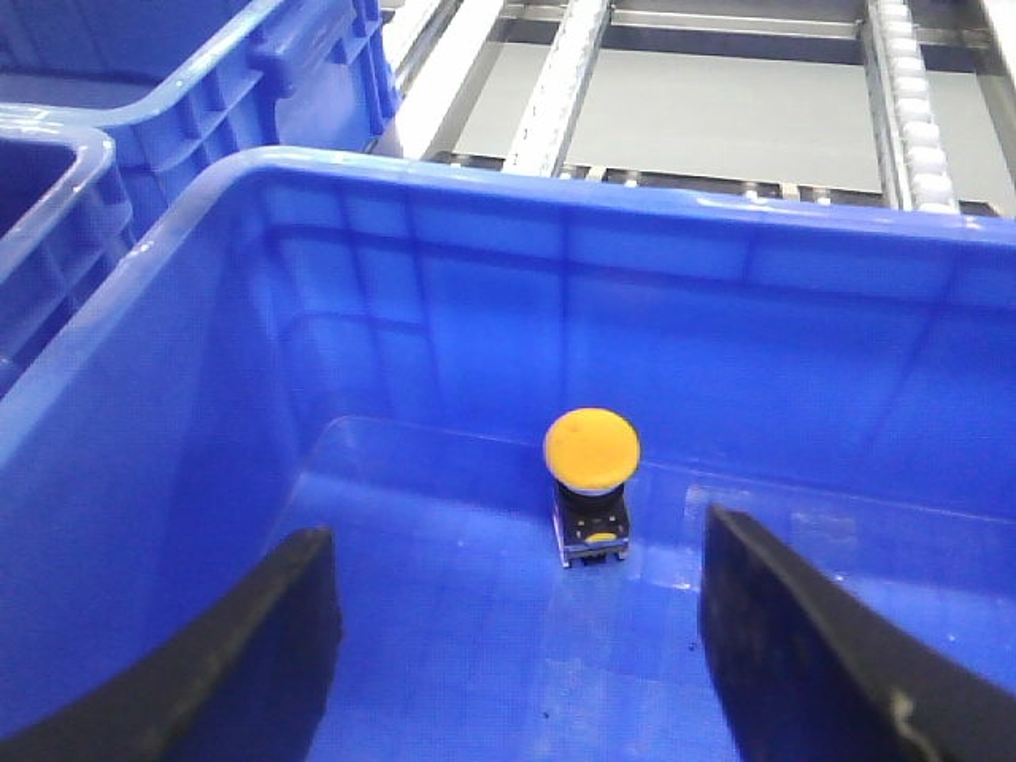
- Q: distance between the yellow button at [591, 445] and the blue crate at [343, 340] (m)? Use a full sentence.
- The yellow button at [591, 445] and the blue crate at [343, 340] are 0.133 metres apart.
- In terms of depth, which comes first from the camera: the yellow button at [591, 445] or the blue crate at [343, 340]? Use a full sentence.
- Measured from the camera, the closer of the yellow button at [591, 445] and the blue crate at [343, 340] is the yellow button.
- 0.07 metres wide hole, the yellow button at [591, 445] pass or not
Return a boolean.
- True
